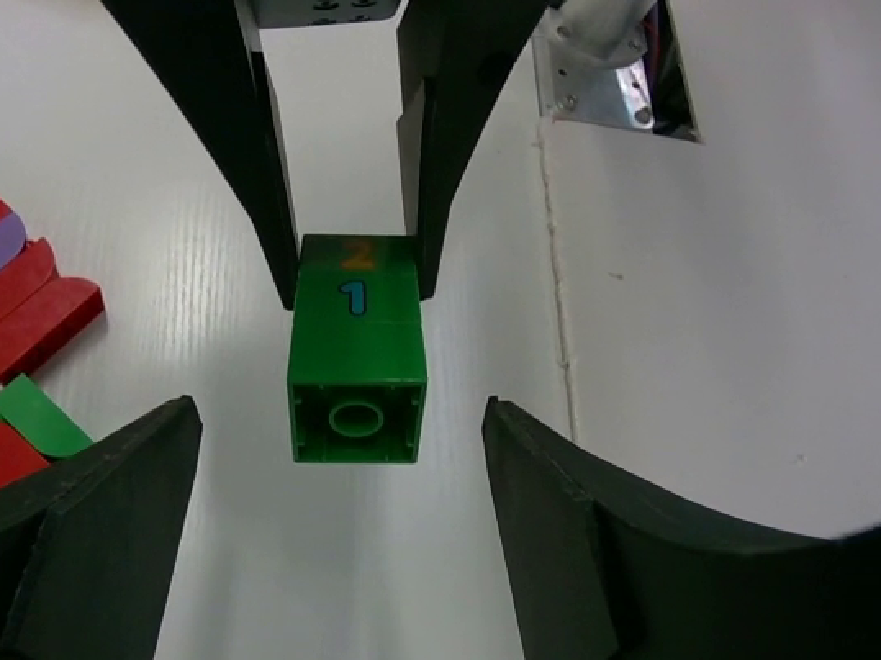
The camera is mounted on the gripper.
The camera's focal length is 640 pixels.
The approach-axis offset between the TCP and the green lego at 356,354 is 12 millimeters.
